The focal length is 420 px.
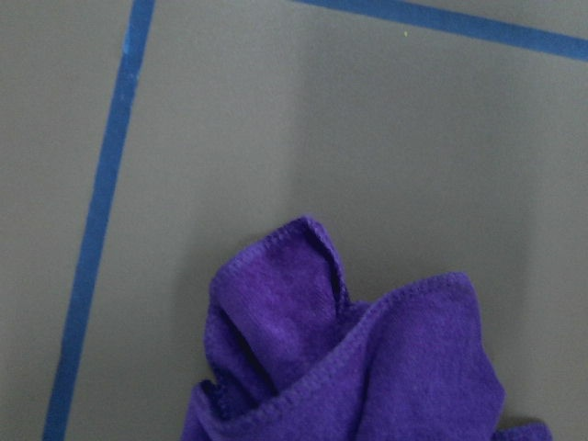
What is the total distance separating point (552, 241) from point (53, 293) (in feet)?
0.768

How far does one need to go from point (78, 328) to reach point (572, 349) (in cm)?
23.2

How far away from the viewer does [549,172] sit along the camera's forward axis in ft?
0.658

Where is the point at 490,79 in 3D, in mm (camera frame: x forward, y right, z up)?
(199, 92, 66)

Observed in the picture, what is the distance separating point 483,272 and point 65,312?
195 millimetres

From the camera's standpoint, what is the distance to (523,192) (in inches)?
7.89

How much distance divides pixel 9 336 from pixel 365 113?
0.636 ft

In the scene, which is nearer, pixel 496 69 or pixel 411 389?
pixel 411 389

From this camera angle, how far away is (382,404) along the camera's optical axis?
149 mm

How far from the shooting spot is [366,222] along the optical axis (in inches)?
7.81

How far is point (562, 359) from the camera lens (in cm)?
20.1

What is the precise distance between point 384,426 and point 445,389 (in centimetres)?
2.9

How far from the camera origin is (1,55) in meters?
0.194

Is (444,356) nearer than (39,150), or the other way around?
(444,356)

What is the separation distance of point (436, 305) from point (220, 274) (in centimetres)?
8.9

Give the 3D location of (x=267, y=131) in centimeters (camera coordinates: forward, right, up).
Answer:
(19.7, -1.3, 4.1)

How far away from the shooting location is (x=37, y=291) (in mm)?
195

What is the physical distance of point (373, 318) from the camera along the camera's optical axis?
0.164 metres

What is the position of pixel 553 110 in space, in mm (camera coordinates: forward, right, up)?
(200, 122, 51)

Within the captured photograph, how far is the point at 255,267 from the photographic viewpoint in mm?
181

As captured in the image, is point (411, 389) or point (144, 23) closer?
point (411, 389)
